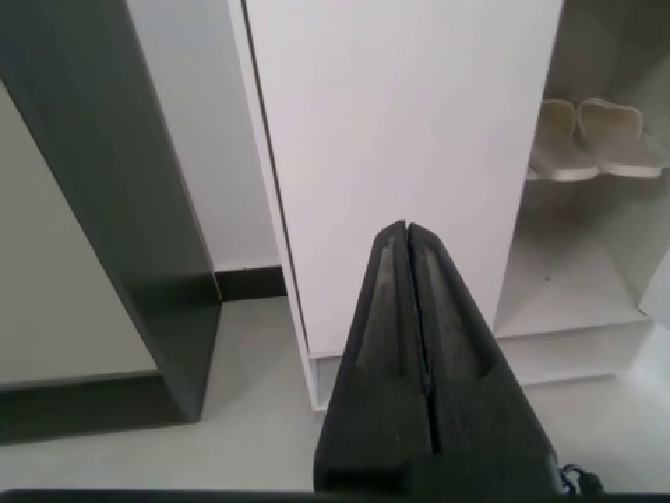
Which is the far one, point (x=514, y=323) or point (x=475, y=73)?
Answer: point (x=514, y=323)
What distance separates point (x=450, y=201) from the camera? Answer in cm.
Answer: 43.9cm
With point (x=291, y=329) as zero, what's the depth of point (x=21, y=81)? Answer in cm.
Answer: -42.0cm
